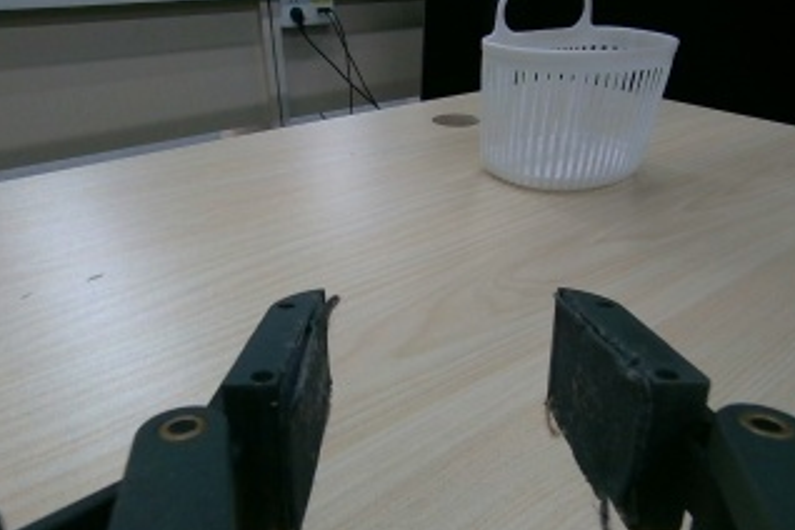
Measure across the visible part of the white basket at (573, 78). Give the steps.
Physical size ≈ 12.2 cm
Edges: (484, 88), (662, 93)
Size in the image = √((662 − 484)² + (93 − 88)²) = 178 px
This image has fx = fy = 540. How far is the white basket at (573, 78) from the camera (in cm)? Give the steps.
Distance from the camera = focal length × physical size ÷ size in the image = 540 × 12.2 ÷ 178 = 37.0 cm
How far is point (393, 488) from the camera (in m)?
0.178
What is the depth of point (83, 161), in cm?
143.8
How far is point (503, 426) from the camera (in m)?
0.201
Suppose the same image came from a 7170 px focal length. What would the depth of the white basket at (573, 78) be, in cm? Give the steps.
Distance from the camera = focal length × physical size ÷ size in the image = 7170 × 12.2 ÷ 178 = 491.4 cm
